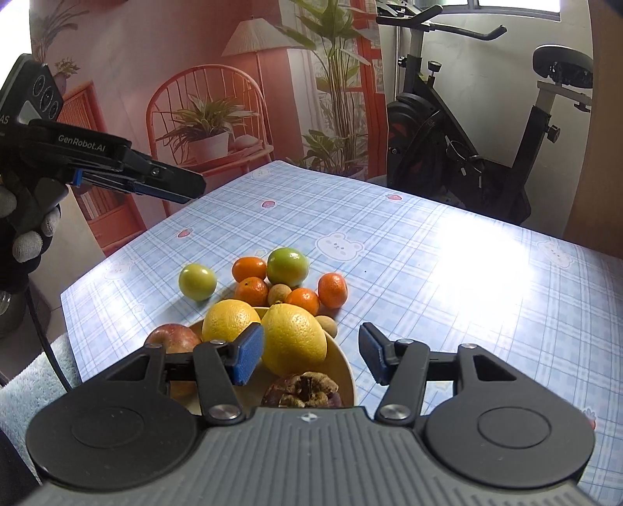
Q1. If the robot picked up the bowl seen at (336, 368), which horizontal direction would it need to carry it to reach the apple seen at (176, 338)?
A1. Left

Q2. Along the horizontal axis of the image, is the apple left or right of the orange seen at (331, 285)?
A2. Left

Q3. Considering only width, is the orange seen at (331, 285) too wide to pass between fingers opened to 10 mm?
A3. Yes

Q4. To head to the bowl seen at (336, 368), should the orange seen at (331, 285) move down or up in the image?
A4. Down

